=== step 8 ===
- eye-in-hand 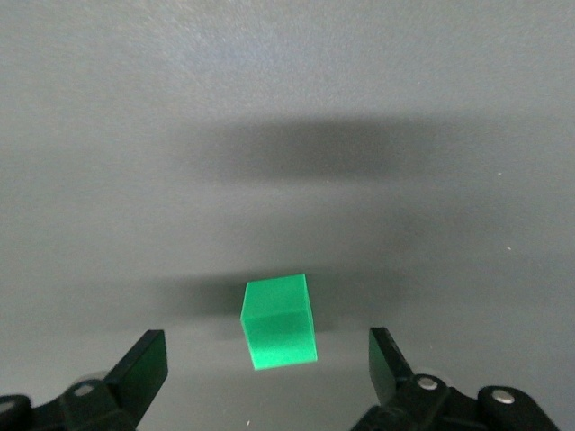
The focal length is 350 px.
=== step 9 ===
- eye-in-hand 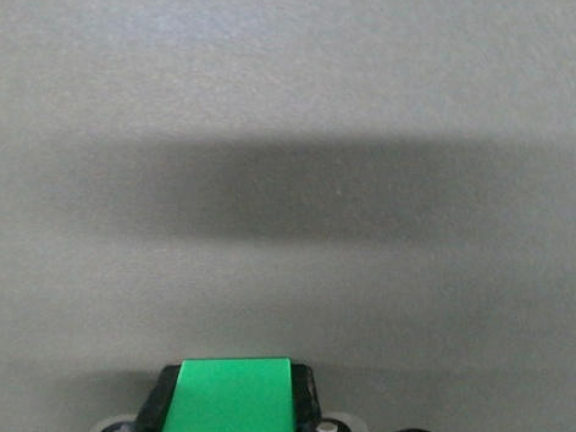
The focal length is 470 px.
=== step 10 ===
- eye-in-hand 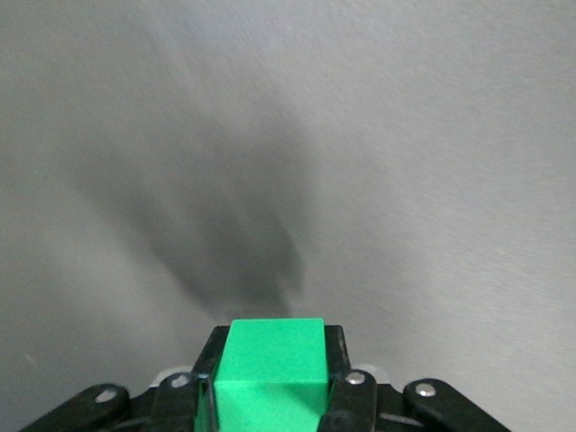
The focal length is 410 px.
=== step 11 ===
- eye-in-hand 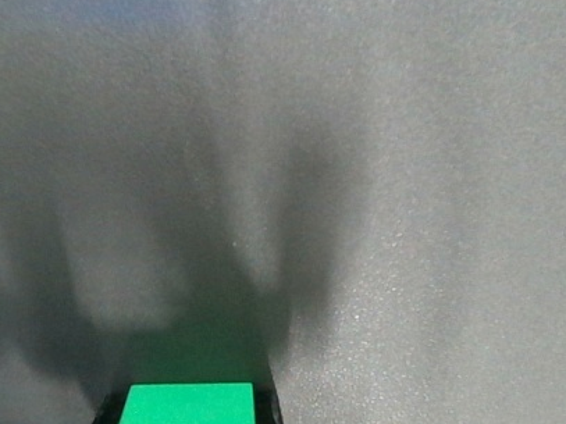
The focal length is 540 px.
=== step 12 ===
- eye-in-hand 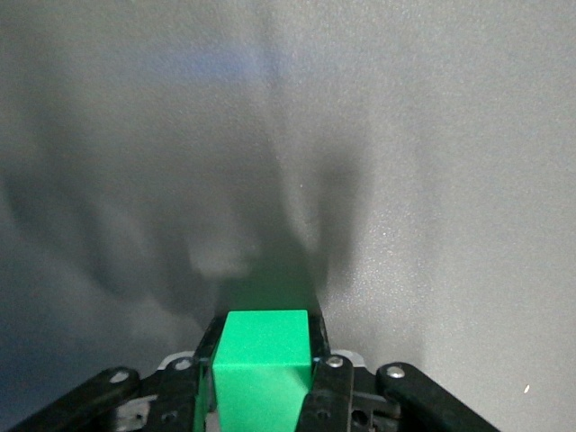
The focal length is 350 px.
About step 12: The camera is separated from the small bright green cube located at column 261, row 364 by 11.9 centimetres.
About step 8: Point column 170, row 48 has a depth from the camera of 16.5 centimetres.
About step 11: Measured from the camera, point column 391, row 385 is 15.2 centimetres away.
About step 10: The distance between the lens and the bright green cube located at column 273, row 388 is 12.1 centimetres.
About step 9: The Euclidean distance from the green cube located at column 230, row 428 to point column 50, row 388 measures 6.8 centimetres.
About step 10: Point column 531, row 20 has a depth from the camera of 14.2 centimetres.
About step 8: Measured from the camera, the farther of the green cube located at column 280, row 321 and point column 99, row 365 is point column 99, row 365.
